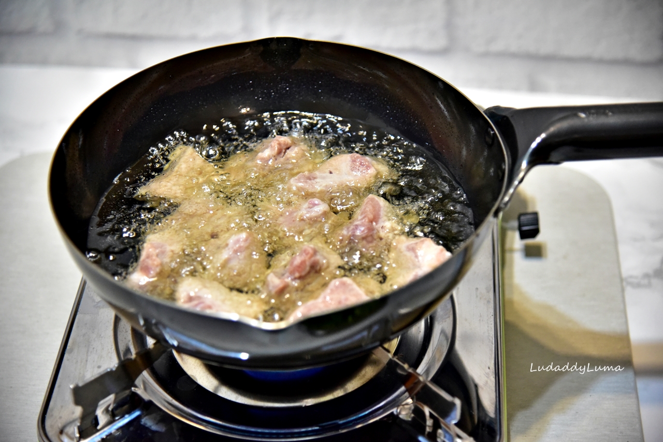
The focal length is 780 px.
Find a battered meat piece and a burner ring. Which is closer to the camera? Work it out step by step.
Battered meat piece: pixel (338, 175), depth ≈ 43.1 cm
Burner ring: pixel (284, 392), depth ≈ 38.7 cm
Depths: 38.7 < 43.1
Closer: burner ring
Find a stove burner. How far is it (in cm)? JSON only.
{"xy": [290, 396], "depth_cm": 38.5}
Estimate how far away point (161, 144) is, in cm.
45.7
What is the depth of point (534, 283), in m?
0.480
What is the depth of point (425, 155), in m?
0.452
